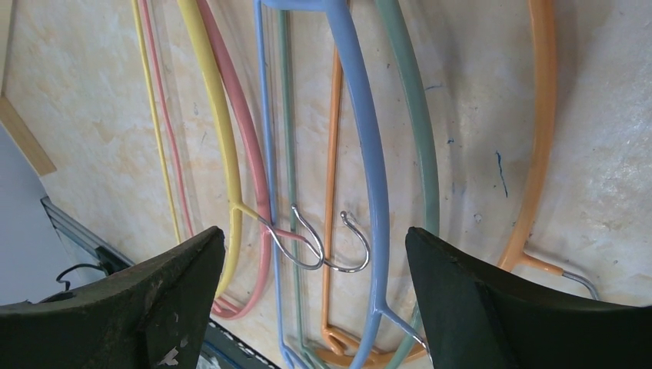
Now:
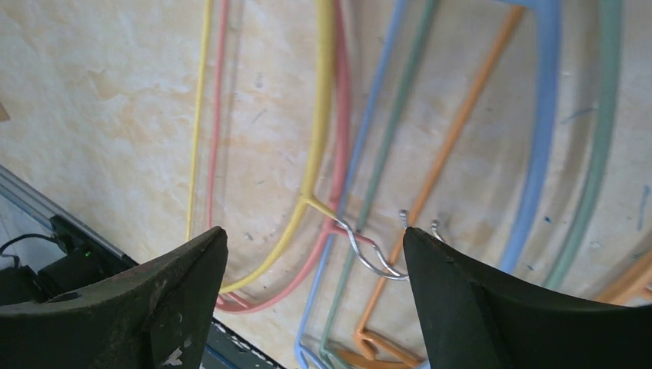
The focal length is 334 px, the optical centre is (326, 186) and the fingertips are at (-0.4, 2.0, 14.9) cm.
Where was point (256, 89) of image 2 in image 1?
[195, 116]
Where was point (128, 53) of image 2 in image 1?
[111, 103]
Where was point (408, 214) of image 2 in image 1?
[326, 208]
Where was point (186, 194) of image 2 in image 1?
[172, 214]
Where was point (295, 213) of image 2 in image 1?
[232, 219]
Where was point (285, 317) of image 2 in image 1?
[270, 320]
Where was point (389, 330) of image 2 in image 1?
[350, 325]
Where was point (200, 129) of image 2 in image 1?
[169, 157]
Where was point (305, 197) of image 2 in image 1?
[234, 204]
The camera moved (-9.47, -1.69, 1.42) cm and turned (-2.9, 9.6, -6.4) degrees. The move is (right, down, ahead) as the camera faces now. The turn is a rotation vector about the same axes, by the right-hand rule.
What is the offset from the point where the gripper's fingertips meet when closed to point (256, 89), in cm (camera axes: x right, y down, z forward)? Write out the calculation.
Match in image 1: (195, 116)
Lens distortion: small
With the camera's turn undone = (195, 116) rotated by (2.9, -9.6, 6.4) degrees = (134, 72)
Disparity in x = 134 - 256 = -122 px
Pixels from centre = 134 - 326 = -192 px
Depth = (focal length · move right - pixels from centre · move ahead) / disparity = (334 · (-9.47) - (-192) · 1.42) / (-122) = (-3162.98 - (-272.64)) / (-122) = -2890.34 / (-122) = 23.7 cm
Right of the camera = (x - centre x) · depth / focal length = (256 - 326) · 23.7 / 334 = -5.0 cm
Down from the camera = (y - centre y) · depth / focal length = (89 - 186) · 23.7 / 334 = -6.9 cm
Offset = (right, down, depth) - fingertips = (-5.0, -6.9, 23.7) - (-0.4, 2.0, 14.9) = (-4.6, -8.9, 8.8) cm
Is that point where the fingertips would close? no
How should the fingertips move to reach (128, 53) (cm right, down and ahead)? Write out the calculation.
Match in image 1: (111, 103)
Lens distortion: small
With the camera's turn undone = (111, 103) rotated by (2.9, -9.6, 6.4) degrees = (31, 41)
Disparity in x = 31 - 128 = -97 px
Pixels from centre = 31 - 326 = -295 px
Depth = (focal length · move right - pixels from centre · move ahead) / disparity = (334 · (-9.47) - (-295) · 1.42) / (-97) = (-3162.98 - (-418.9)) / (-97) = -2744.08 / (-97) = 28.3 cm
Right of the camera ≈ -17.1 cm
Down from the camera ≈ -11.4 cm
Offset = (right, down, depth) - fingertips = (-17.1, -11.4, 28.3) - (-0.4, 2.0, 14.9) = (-16.7, -13.4, 13.4) cm
Is that point where the fingertips would close? no
